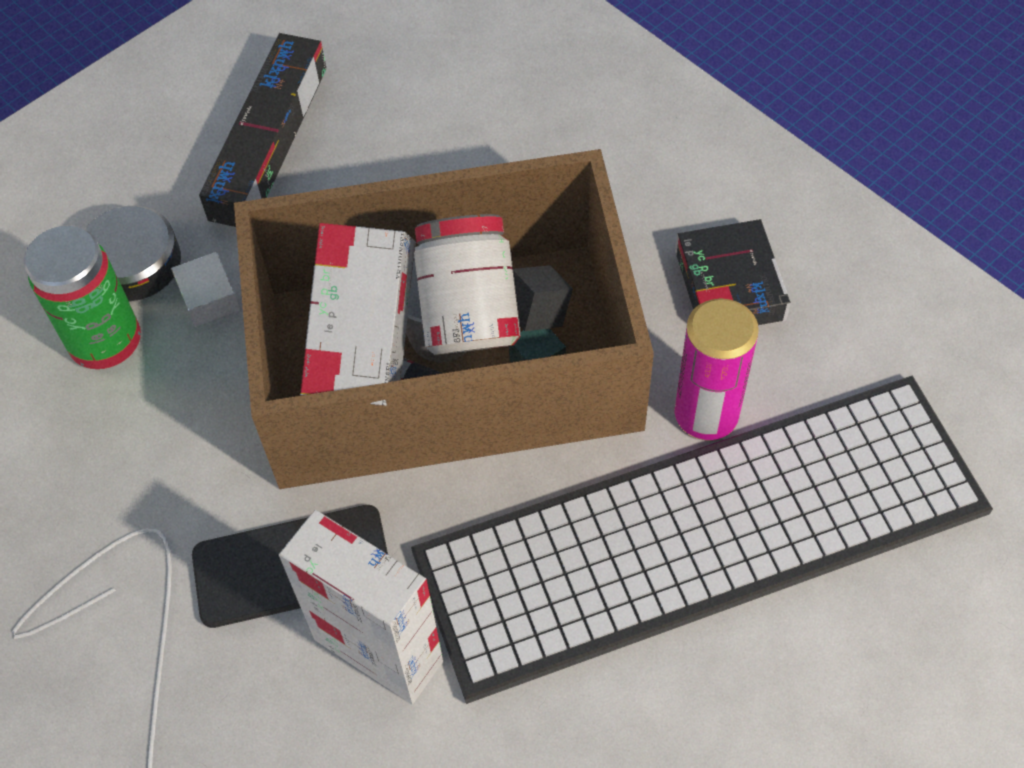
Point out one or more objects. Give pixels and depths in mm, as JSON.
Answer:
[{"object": "can", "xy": [138, 248], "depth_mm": 1210}]

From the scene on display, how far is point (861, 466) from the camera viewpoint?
1104 millimetres

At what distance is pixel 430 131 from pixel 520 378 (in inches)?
14.52

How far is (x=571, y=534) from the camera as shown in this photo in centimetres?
108.1

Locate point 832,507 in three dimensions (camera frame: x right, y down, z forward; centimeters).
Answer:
(24.9, 9.6, 108.6)

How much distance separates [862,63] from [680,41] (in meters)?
0.332

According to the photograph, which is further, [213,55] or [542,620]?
[213,55]

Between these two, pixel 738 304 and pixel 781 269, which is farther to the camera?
pixel 781 269

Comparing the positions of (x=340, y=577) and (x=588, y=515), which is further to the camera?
(x=588, y=515)

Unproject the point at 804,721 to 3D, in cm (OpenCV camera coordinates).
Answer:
(21.3, 24.5, 101.8)

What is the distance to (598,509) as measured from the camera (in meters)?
1.091

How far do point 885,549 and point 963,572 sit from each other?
0.062m

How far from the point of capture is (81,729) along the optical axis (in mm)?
1030

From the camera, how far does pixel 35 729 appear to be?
1.031 metres

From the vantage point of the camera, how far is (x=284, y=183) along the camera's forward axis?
1287 millimetres

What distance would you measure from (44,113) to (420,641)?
68.9 centimetres

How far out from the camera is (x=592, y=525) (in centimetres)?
108.4

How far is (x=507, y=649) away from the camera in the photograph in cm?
103.5
